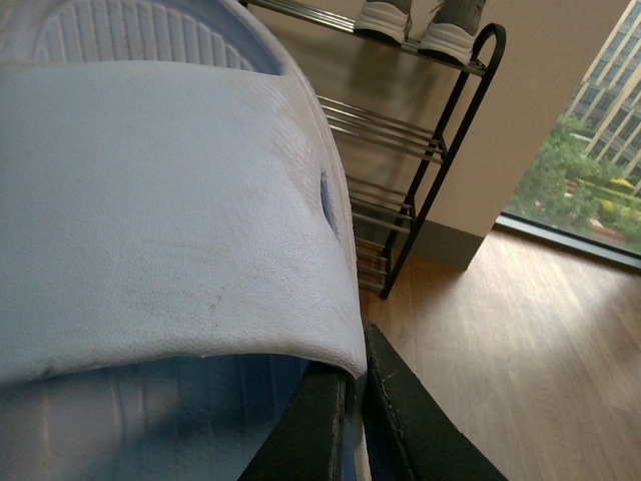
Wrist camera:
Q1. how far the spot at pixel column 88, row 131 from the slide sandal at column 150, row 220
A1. 2.6 cm

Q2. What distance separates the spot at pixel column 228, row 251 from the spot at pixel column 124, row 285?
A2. 1.7 cm

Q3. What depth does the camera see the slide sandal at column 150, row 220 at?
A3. 6.9 cm

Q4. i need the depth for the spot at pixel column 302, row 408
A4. 6.7 cm

